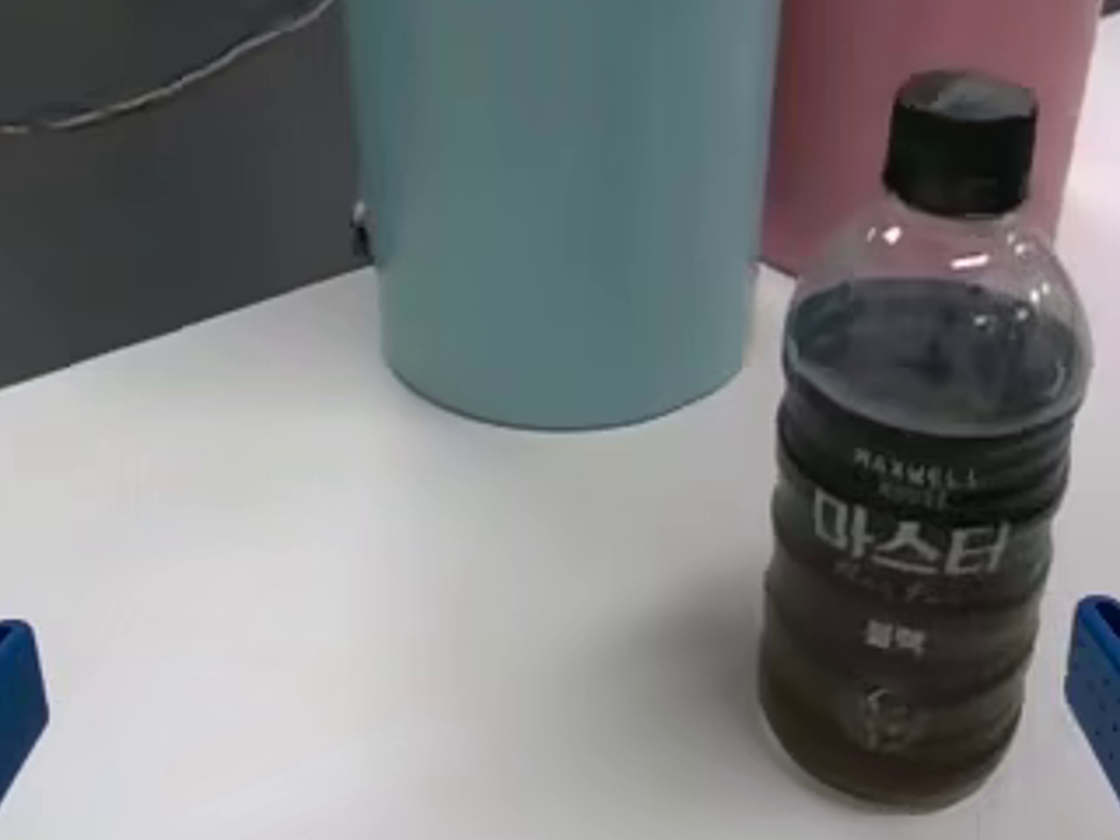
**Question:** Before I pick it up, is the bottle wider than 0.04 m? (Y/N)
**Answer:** Y

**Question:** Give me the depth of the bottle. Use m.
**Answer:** 0.295 m

